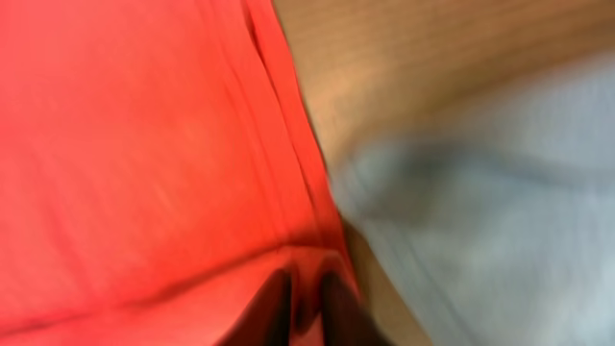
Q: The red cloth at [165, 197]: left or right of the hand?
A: Left
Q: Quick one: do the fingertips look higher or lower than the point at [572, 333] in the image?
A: Higher
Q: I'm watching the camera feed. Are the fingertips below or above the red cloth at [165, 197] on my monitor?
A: Below
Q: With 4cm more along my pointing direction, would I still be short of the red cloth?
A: Yes
